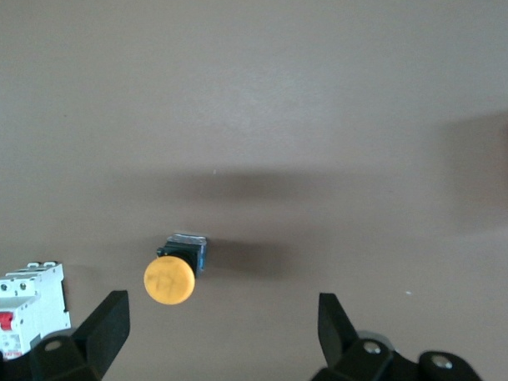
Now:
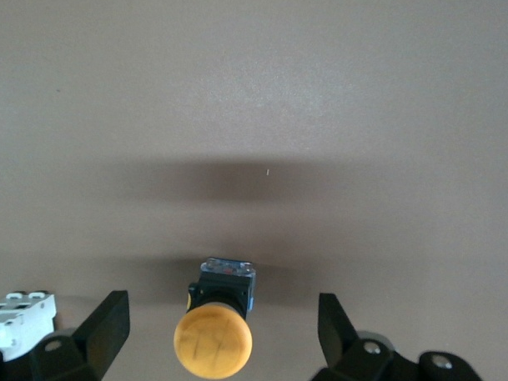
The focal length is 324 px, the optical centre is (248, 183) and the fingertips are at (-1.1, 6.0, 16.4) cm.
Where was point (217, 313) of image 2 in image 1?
[171, 260]
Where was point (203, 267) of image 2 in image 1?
[169, 239]
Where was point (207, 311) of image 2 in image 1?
[164, 259]
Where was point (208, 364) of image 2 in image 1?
[166, 294]
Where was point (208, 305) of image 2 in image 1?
[166, 256]
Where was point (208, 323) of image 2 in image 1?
[164, 266]
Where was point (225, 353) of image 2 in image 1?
[176, 286]
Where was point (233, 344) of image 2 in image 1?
[181, 280]
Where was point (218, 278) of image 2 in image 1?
[179, 245]
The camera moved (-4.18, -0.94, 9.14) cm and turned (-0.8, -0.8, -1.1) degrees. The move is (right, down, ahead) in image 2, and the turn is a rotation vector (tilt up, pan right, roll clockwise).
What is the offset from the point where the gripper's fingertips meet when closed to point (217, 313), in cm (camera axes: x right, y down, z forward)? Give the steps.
Same point in image 1: (171, 260)
Lens distortion: small
Without the rotation = (171, 260) rotated by (0.8, 0.8, 1.1) degrees = (175, 254)
Parallax in y = 254 − 313 = -59 px
Pixels from centre = 254 − 183 = 71 px
Depth = (focal length × move down − pixels from centre × move ahead) ÷ parallax = (324 × (-0.94) − 71 × 9.14) ÷ (-59) = (-304.56 − 648.94) ÷ (-59) = -953.5 ÷ (-59) = 16.2 cm
Right of the camera = (x − centre x) × depth ÷ focal length = (217 − 248) × 16.2 ÷ 324 = -1.6 cm
Down from the camera = (y − centre y) × depth ÷ focal length = (313 − 183) × 16.2 ÷ 324 = 6.5 cm
Offset = (right, down, depth) − fingertips = (-1.6, 6.5, 16.2) − (-1.1, 6.0, 16.4) = (-0.5, 0.5, -0.2) cm
Between the fingers? yes
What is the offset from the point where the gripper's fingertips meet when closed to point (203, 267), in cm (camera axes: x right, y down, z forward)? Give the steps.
Same point in image 1: (169, 239)
Lens distortion: small
Without the rotation = (169, 239) rotated by (0.8, 0.8, 1.1) degrees = (173, 233)
Parallax in y = 233 − 267 = -34 px
Pixels from centre = 233 − 183 = 50 px
Depth = (focal length × move down − pixels from centre × move ahead) ÷ parallax = (324 × (-0.94) − 50 × 9.14) ÷ (-34) = (-304.56 − 457) ÷ (-34) = -761.56 ÷ (-34) = 22.4 cm
Right of the camera = (x − centre x) × depth ÷ focal length = (203 − 248) × 22.4 ÷ 324 = -3.1 cm
Down from the camera = (y − centre y) × depth ÷ focal length = (267 − 183) × 22.4 ÷ 324 = 5.8 cm
Offset = (right, down, depth) − fingertips = (-3.1, 5.8, 22.4) − (-1.1, 6.0, 16.4) = (-2.0, -0.2, 6.0) cm
Between the fingers? no
